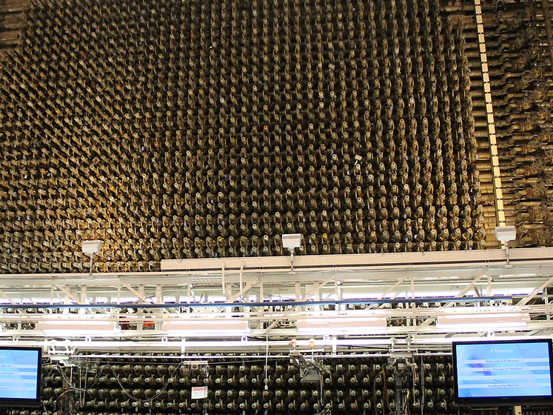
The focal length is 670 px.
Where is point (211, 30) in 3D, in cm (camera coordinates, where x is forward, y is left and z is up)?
(1327, 130, 352)

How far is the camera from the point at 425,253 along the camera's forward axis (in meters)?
8.04

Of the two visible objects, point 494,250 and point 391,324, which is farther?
point 391,324

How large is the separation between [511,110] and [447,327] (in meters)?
5.78

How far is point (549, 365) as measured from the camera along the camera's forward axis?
5.92 m

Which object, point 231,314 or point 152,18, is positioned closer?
point 231,314

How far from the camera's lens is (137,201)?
12559 millimetres

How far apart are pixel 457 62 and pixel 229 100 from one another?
14.2ft

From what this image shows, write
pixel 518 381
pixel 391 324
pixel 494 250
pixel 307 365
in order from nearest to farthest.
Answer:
pixel 518 381 < pixel 494 250 < pixel 307 365 < pixel 391 324

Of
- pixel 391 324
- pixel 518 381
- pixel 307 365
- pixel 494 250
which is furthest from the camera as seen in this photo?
pixel 391 324

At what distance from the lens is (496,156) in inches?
485

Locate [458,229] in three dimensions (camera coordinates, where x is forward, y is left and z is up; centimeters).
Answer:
(1165, -308, -37)

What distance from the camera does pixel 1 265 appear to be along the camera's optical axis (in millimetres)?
12746

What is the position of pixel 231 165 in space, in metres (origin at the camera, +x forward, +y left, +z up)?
(12.44, 0.84, 0.78)

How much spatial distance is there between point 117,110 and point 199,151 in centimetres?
203

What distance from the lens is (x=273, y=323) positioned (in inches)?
397

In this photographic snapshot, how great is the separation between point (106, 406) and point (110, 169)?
4.42 meters

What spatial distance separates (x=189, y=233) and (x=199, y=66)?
3458 millimetres

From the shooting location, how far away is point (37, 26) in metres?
14.0

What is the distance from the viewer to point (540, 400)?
599 centimetres

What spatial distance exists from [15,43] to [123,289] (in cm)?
732

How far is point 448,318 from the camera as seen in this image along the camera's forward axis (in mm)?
8351
